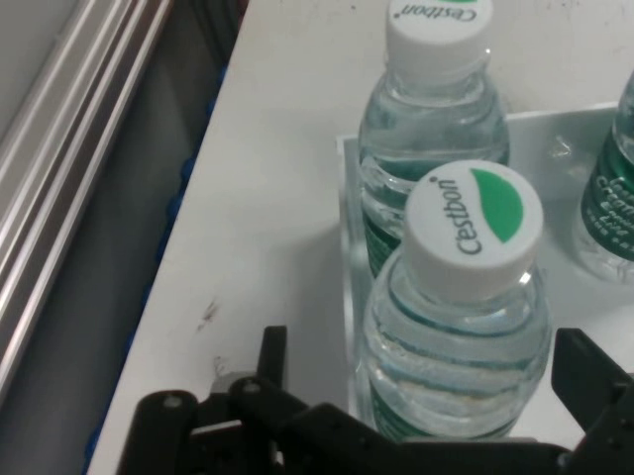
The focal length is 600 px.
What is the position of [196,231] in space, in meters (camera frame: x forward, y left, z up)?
(0.388, 0.078, 0.004)

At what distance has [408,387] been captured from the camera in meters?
0.18

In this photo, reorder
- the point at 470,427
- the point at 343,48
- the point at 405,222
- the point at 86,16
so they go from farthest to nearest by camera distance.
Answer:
the point at 86,16
the point at 343,48
the point at 470,427
the point at 405,222

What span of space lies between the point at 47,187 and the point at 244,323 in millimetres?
223

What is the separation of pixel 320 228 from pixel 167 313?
0.347 feet

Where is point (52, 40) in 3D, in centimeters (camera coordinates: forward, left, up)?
(54.1, 23.6, 17.6)

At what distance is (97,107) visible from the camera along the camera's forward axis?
1.691 feet

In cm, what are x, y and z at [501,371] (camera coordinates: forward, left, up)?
(17.0, -5.2, -3.8)

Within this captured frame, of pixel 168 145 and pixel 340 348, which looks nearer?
pixel 340 348

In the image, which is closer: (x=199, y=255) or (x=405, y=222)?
(x=405, y=222)

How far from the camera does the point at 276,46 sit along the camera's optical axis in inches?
18.42

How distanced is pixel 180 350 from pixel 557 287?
0.699ft

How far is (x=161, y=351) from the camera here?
347 mm

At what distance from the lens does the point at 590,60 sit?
0.41m

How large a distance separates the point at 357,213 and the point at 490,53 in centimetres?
20.8

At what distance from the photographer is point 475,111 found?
20.2 cm

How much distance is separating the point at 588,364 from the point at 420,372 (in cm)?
4.6

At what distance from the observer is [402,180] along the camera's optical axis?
0.22 meters

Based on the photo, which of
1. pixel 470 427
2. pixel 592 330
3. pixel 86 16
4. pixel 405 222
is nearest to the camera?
pixel 405 222

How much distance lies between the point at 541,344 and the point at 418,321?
38 mm

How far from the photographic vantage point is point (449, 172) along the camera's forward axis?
14.8 centimetres

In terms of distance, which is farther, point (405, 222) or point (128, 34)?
point (128, 34)

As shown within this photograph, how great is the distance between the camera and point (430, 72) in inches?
7.30
